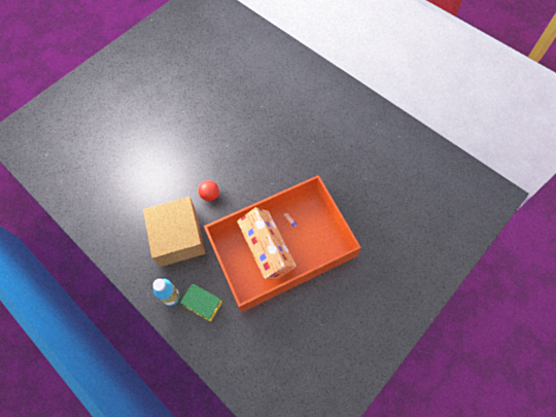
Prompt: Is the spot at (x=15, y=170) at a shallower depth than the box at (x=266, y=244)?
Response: no

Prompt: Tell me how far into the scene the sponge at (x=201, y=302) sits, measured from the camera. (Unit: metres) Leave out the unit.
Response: 1.36

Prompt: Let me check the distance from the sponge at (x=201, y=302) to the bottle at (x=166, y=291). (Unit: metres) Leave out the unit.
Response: 0.11

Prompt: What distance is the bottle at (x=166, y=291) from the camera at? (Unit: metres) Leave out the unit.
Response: 1.30

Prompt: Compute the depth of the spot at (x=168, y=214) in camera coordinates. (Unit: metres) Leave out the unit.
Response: 1.41

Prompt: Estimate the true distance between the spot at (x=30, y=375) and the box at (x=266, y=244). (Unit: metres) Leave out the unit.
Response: 1.24

